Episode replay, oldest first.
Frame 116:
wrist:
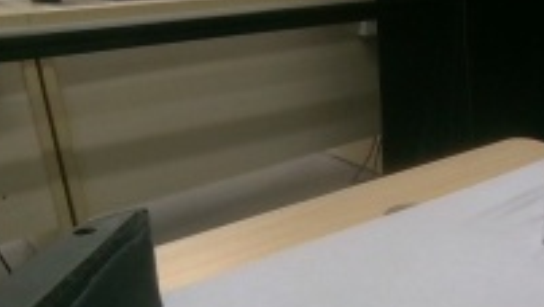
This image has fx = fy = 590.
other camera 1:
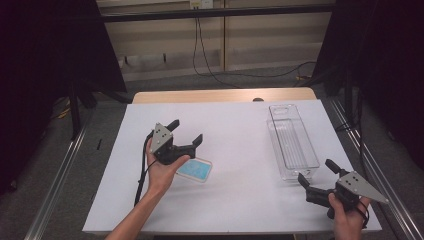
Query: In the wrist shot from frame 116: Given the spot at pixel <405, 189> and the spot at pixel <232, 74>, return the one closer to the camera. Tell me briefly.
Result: Looks like the spot at pixel <405, 189>.
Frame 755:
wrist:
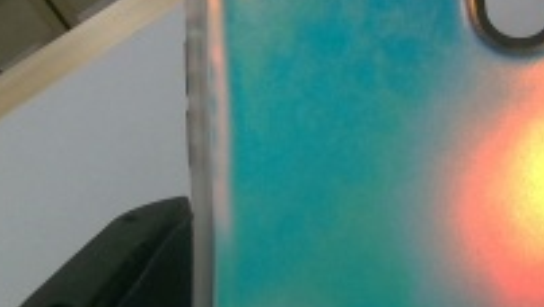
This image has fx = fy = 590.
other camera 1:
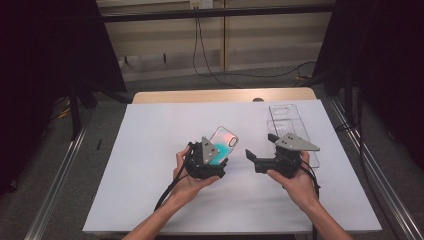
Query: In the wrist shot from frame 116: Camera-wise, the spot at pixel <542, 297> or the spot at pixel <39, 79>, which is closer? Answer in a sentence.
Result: The spot at pixel <542, 297> is closer to the camera.
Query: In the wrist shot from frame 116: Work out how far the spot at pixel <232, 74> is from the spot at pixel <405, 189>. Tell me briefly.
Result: Looks like 3.7 feet.
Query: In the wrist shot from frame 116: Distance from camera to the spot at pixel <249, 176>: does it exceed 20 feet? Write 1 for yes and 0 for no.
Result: 0
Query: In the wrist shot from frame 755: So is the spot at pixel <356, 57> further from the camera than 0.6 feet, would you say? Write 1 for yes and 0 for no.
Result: 0
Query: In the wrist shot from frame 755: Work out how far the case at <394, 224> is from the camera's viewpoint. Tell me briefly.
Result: Somewhere near 0.3 feet.
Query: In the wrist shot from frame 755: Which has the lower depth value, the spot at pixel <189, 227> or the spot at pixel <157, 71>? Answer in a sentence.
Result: The spot at pixel <189, 227> sits closer.
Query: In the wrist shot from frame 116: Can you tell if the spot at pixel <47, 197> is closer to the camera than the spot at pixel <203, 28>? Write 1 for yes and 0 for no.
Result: 0
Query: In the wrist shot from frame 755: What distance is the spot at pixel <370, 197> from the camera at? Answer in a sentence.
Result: I'd say 0.3 feet.
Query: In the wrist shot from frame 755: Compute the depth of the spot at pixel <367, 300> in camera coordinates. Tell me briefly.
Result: Maybe 0.3 feet.
